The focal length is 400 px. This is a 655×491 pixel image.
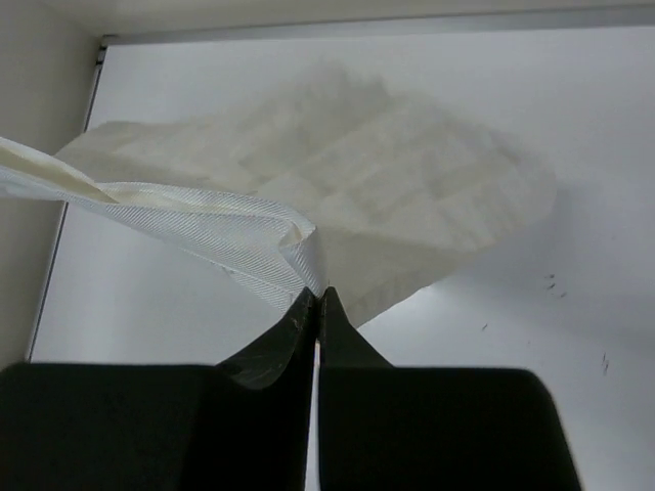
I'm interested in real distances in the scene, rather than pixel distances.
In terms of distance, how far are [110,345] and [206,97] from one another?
1.436 feet

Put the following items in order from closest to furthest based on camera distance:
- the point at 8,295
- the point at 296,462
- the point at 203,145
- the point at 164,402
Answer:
the point at 164,402, the point at 296,462, the point at 203,145, the point at 8,295

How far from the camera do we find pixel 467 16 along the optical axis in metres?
0.513

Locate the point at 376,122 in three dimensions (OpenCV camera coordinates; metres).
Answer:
(0.053, -0.162, 0.539)

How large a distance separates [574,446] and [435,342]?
0.555 feet

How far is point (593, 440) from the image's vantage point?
39.9 centimetres

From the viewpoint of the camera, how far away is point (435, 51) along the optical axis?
0.520 meters

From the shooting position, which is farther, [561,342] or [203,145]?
[203,145]

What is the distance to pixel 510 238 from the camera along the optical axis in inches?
17.84

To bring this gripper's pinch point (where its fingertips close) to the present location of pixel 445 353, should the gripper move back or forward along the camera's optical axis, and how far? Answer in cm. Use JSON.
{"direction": "forward", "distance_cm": 31.4}

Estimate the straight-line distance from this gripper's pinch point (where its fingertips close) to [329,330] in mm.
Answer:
50

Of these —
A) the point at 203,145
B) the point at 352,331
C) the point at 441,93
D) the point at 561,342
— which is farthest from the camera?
the point at 203,145

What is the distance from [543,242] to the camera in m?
0.440

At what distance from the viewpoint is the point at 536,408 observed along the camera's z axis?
3.2 cm

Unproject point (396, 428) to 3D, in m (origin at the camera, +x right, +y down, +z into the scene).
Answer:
(0.005, 0.014, 0.031)

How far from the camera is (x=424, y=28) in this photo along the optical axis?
21.01 inches

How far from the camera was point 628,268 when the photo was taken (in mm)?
407

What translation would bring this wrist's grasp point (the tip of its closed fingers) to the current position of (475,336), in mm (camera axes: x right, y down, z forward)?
(163, 87, 304)

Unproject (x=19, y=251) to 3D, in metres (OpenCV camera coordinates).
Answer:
(-0.594, 0.016, 0.744)

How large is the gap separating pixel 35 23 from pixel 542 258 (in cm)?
91.2

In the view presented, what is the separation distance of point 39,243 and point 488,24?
2.828ft

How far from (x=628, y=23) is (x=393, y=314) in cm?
42.2

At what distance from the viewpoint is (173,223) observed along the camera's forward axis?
0.623 ft

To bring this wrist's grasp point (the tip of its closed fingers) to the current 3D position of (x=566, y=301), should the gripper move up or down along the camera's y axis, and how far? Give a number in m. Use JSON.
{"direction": "down", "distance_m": 0.043}

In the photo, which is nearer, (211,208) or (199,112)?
(211,208)

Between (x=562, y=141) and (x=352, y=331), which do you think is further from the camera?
(x=562, y=141)

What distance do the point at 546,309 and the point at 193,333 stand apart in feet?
1.553
